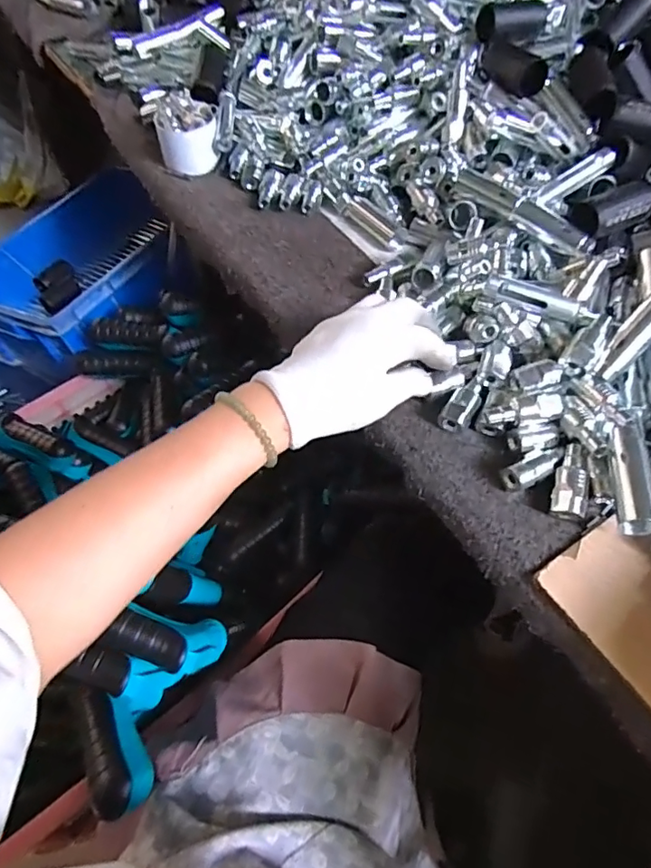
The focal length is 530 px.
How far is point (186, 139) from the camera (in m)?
0.549
